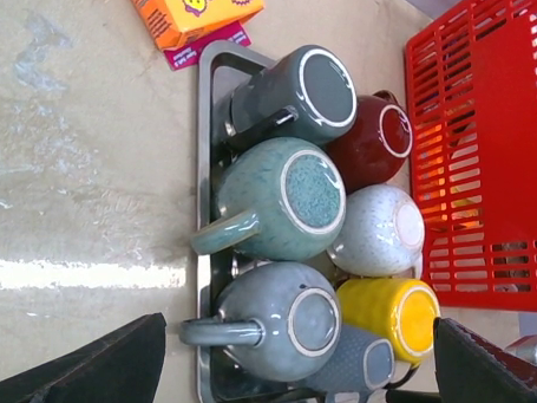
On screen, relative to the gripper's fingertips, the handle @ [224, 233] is higher.
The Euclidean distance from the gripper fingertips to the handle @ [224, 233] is 21.1 centimetres.
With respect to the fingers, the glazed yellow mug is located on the right.
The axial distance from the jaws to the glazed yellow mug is 16.5 centimetres.
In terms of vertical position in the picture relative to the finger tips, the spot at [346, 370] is further down.
